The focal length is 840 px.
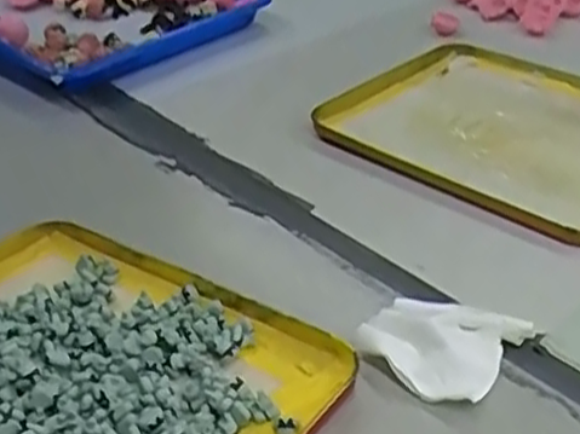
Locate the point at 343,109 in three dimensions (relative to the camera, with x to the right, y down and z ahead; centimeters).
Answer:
(4.1, -8.4, 65.4)

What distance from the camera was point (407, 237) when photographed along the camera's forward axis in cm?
55.2

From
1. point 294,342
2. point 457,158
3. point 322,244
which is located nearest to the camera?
point 294,342

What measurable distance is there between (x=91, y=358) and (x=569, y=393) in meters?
0.244

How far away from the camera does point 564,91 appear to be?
2.164ft

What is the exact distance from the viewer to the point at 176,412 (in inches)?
15.81

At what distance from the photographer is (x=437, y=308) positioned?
459 millimetres

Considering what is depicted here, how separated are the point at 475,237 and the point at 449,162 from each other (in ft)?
0.219

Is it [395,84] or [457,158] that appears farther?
[395,84]

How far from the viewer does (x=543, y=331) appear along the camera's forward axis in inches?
17.51

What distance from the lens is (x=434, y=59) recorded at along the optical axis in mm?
725

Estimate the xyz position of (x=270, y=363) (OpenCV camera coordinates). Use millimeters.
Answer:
(-10, 76, 442)

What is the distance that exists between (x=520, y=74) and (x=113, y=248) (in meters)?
0.362

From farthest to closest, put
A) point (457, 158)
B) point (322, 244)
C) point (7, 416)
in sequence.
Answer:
point (457, 158) > point (322, 244) > point (7, 416)

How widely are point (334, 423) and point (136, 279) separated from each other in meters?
0.165

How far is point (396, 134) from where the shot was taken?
630 millimetres

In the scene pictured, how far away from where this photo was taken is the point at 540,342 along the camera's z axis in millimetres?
442

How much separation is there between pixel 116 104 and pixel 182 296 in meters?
0.307

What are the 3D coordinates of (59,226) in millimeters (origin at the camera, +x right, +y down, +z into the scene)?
(-143, 6, 540)

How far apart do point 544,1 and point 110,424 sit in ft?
1.995

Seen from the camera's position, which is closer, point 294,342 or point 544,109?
point 294,342

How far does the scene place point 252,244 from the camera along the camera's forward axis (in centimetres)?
55.2

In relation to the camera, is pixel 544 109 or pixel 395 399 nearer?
pixel 395 399
